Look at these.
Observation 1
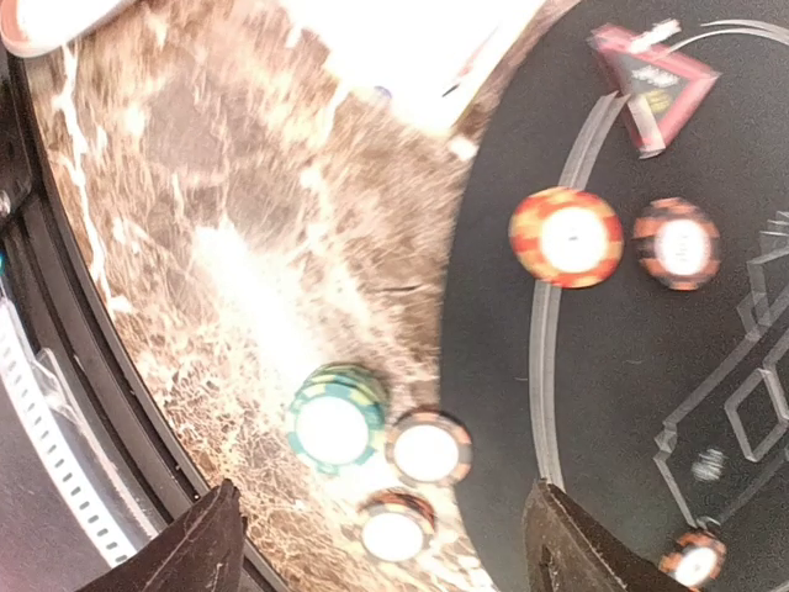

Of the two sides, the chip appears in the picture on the right.
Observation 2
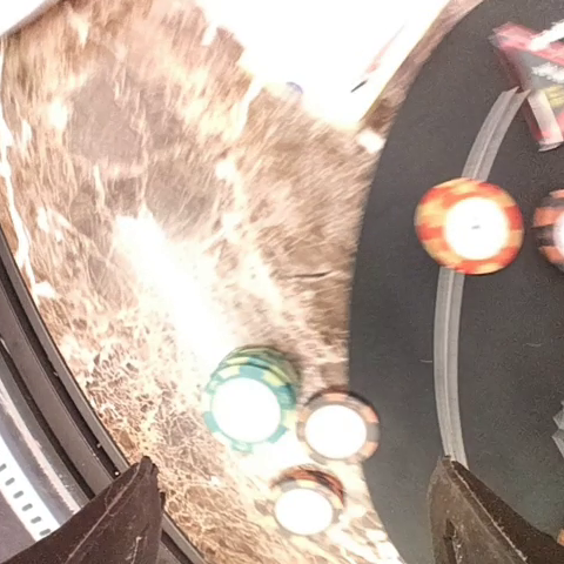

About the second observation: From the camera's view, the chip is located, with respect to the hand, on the right.
